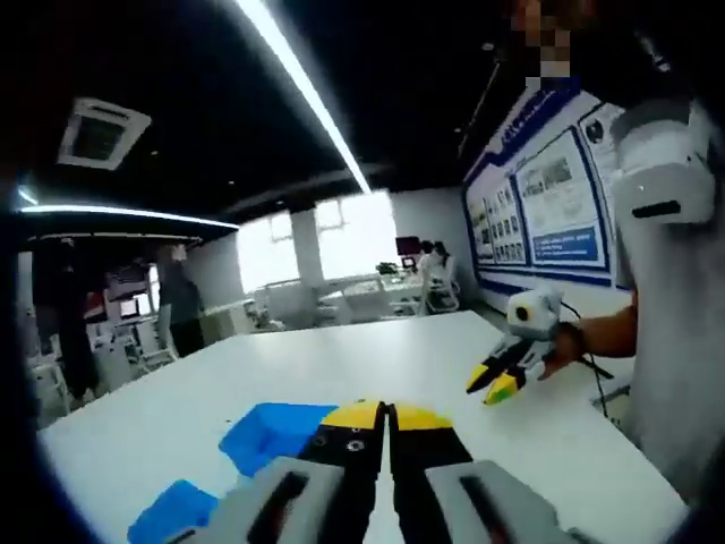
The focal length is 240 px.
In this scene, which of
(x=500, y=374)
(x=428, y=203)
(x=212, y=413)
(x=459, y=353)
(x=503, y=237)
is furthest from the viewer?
(x=428, y=203)

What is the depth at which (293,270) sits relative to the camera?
460.7 centimetres

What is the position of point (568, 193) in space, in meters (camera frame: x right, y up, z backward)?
(1.455, 0.779, -1.287)

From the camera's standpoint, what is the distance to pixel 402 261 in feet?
14.099

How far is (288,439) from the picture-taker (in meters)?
0.289

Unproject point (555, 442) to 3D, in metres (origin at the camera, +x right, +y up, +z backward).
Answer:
(0.212, -0.178, -0.185)

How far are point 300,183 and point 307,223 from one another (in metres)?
1.050

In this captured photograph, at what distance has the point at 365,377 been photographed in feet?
1.593

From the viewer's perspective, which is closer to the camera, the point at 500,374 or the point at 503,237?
the point at 500,374

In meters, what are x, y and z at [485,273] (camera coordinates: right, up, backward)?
(1.719, 0.332, -3.602)

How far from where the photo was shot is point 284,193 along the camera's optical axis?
3788 millimetres

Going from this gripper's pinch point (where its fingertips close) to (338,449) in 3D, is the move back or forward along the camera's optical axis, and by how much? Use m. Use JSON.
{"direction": "back", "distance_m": 0.057}

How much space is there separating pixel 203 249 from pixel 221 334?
244.1cm

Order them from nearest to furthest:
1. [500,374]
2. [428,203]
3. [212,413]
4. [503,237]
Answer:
[500,374]
[212,413]
[503,237]
[428,203]

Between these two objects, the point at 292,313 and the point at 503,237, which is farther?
the point at 503,237

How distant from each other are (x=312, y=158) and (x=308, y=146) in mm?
345

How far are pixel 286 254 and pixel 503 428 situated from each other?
4.939 m

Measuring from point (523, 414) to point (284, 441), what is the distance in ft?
1.147

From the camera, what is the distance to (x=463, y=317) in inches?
33.40

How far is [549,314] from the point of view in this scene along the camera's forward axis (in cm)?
27.8

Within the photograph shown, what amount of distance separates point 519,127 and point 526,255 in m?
1.368

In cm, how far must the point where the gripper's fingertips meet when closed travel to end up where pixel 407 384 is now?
33.5

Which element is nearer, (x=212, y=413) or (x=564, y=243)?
(x=212, y=413)

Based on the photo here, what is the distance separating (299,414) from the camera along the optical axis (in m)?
0.293

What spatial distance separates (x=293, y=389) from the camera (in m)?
0.458

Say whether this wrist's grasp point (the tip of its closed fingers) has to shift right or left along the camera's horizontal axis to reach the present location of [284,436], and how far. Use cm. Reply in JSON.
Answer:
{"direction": "left", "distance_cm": 14.1}

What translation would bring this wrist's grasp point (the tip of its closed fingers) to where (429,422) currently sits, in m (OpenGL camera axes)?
(0.023, -0.002, 0.039)
